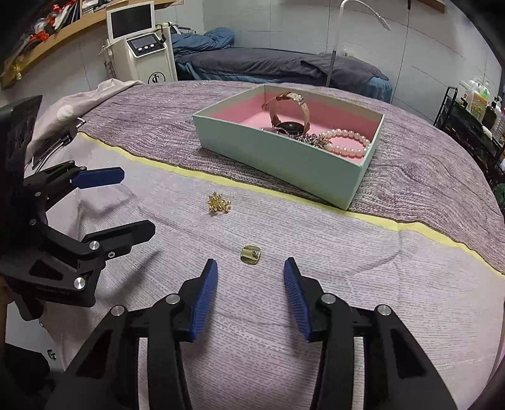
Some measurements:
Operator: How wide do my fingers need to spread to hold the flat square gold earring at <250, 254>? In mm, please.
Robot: 15 mm
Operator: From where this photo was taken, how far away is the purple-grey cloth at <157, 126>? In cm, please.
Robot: 29.7 cm
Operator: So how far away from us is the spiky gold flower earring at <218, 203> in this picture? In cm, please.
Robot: 16.4 cm
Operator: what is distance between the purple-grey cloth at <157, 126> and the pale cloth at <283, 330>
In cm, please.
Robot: 35.5 cm
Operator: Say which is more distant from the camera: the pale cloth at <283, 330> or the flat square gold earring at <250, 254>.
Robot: the flat square gold earring
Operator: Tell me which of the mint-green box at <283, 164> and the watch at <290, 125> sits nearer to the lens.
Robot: the mint-green box
